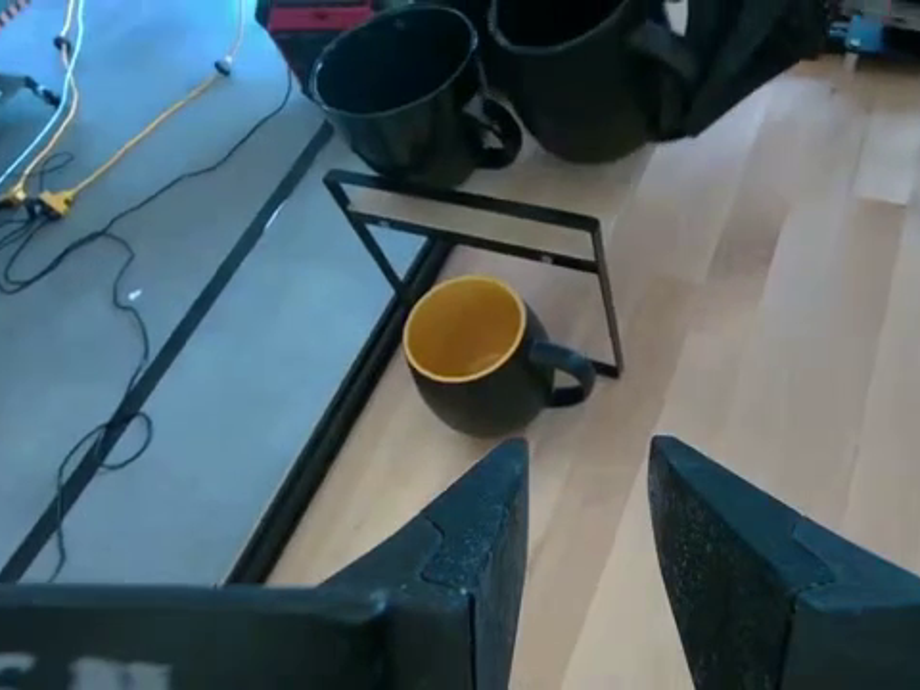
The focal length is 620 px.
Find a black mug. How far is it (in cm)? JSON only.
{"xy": [397, 83], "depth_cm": 41.7}
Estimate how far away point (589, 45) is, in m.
0.31
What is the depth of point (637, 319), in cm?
52.6
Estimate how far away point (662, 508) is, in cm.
9.7
